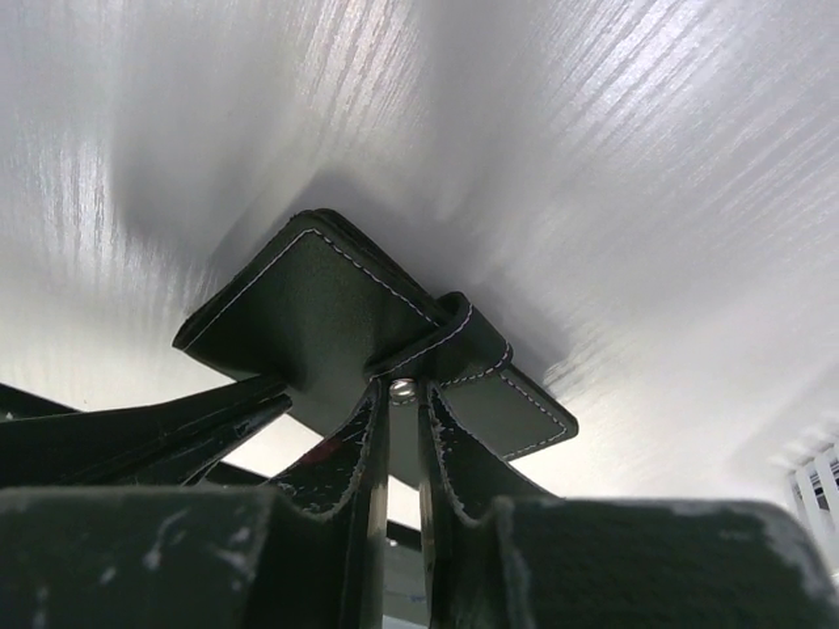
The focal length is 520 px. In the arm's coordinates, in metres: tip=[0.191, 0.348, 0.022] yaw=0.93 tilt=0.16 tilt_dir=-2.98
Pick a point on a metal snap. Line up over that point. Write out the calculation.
Metal snap: at (403, 389)
Going straight down, the gripper lands at: (406, 388)
Error right in the picture ≈ 0.000 m
Error up in the picture ≈ 0.004 m
Picture right, in the arm's axes = (cos(yaw), sin(yaw)) = (cos(0.93), sin(0.93)) = (0.598, 0.802)
Picture up, in the arm's axes = (-sin(yaw), cos(yaw)) = (-0.802, 0.598)
Move = error right × picture right + error up × picture up = 0.000 × (0.598, 0.802) + 0.004 × (-0.802, 0.598) = (-0.003, 0.002) m
Goal = tip + move = (0.191, 0.348) + (-0.003, 0.002) = (0.188, 0.350) m
Length of the move = √((-0.003)² + 0.002²) = 0.004 m
Lined up before moving (within 0.02 m)? 0.004 < 0.02, so yes
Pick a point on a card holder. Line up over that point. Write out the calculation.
Card holder: at (302, 315)
Going straight down, the gripper lands at: (406, 388)
Error right in the picture ≈ -0.027 m
Error up in the picture ≈ 0.025 m
Picture right, in the arm's axes = (cos(yaw), sin(yaw)) = (cos(0.93), sin(0.93)) = (0.598, 0.802)
Picture up, in the arm's axes = (-sin(yaw), cos(yaw)) = (-0.802, 0.598)
Move = error right × picture right + error up × picture up = -0.027 × (0.598, 0.802) + 0.025 × (-0.802, 0.598) = (-0.036, -0.007) m
Goal = tip + move = (0.191, 0.348) + (-0.036, -0.007) = (0.155, 0.341) m
Length of the move = √((-0.036)² + (-0.007)²) = 0.037 m
Lined up before moving (within 0.02 m)? 0.037 ≥ 0.02, so no
